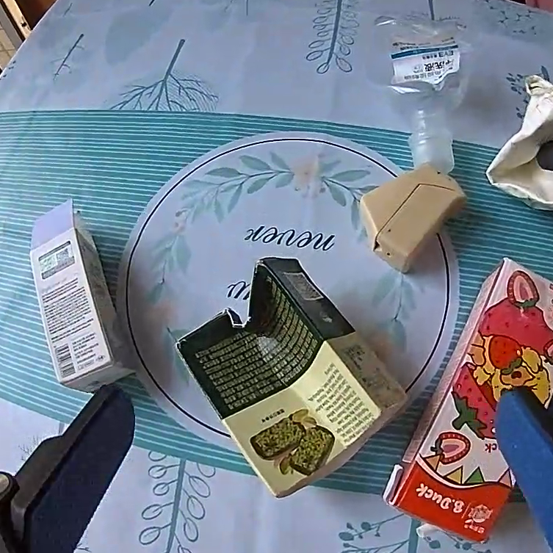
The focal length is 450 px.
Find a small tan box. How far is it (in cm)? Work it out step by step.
Position in the image: (411, 214)
Opposite edges: (378, 186), (435, 234)
Span in pixels = √((435 - 378)² + (234 - 186)²) = 75 px
Real span ≈ 4.3 cm
Distance = focal length · real span / span in pixels = 450 · 4.3 / 75 = 25.8 cm
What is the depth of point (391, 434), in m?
0.23
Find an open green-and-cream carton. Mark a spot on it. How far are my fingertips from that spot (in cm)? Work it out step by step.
Where the fingertips would meet: pixel (309, 382), depth ≈ 13.1 cm
Open green-and-cream carton: pixel (290, 386), depth ≈ 21.8 cm
Forward = object depth - fingertip depth = 21.8 - 13.1 = 8.7 cm
Right of the fingertips ≈ -0.9 cm
Down from the fingertips ≈ 2.5 cm
Total distance = √(forward² + right² + down²) = √(8.7² + (-0.9)² + 2.5²) = 9.1 cm
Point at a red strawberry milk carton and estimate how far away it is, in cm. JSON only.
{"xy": [488, 394], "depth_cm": 19.3}
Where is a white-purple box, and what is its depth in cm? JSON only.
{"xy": [73, 298], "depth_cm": 22.1}
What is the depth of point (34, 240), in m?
0.24
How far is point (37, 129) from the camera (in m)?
0.32
